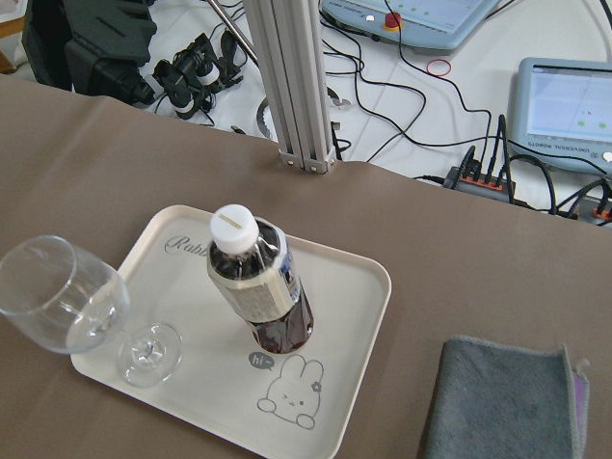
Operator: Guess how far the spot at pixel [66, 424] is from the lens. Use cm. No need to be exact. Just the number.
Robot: 45
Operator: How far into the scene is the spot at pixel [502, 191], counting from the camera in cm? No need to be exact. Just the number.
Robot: 61
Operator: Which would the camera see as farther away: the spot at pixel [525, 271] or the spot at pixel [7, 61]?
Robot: spot at pixel [7, 61]
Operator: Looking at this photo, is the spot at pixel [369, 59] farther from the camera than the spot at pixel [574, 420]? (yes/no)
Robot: Yes
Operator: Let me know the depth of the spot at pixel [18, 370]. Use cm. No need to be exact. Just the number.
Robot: 49
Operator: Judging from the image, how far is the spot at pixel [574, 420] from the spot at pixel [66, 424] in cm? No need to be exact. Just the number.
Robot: 48
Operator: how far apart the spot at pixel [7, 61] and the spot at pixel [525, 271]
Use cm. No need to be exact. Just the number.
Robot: 105
